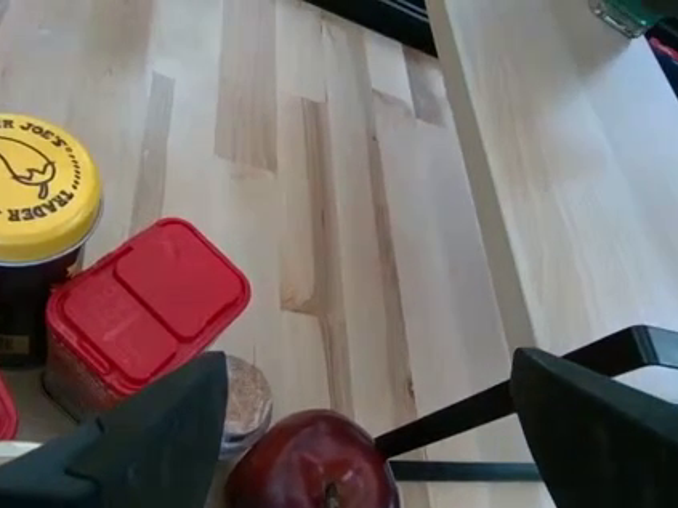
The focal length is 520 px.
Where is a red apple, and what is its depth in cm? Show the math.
Pixel: (308, 491)
Endpoints: (226, 492), (398, 492)
Size in the image = 398 - 226 = 172 px
Real size ≈ 6.6 cm
Distance from the camera = focal length * real size / size in the image = 520 * 6.6 / 172 = 20.0 cm
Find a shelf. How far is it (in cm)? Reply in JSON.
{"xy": [576, 177], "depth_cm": 22.4}
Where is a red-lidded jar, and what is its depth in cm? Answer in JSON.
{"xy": [149, 308], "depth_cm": 18.0}
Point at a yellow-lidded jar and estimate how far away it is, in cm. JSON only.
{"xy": [7, 181], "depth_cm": 14.7}
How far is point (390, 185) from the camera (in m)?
0.392
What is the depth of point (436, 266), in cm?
37.5
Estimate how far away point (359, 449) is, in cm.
20.3
